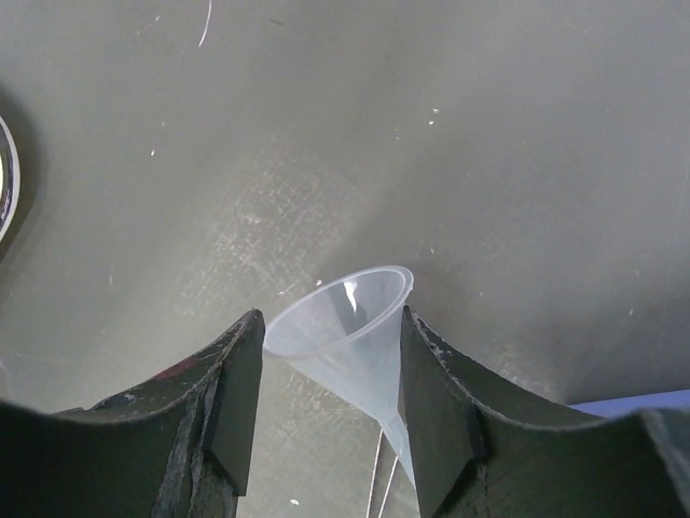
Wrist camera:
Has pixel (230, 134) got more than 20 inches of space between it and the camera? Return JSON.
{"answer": false}
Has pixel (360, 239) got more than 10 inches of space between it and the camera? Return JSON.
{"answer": false}
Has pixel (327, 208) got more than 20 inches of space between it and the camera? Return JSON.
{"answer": false}
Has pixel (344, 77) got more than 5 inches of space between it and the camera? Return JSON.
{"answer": true}
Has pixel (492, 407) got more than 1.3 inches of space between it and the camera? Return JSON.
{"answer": true}
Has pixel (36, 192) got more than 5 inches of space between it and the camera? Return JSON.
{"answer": true}
